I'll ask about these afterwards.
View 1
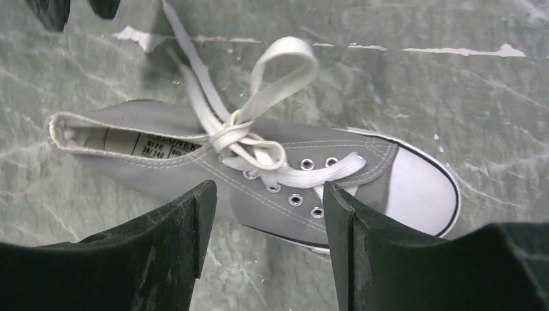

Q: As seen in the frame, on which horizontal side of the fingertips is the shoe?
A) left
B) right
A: A
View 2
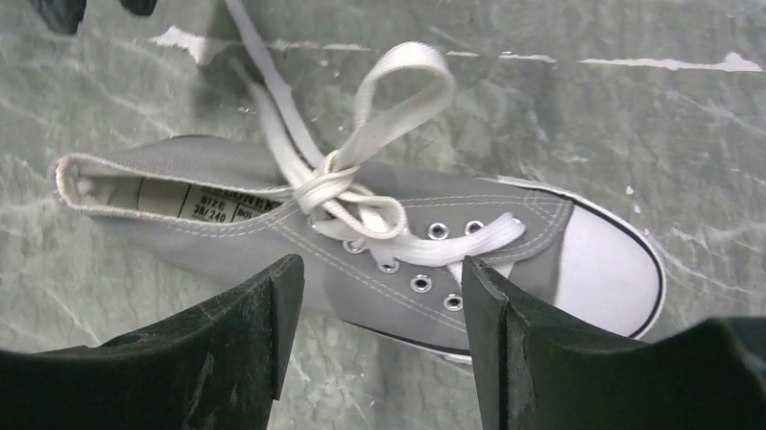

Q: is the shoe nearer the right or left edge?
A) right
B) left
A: B
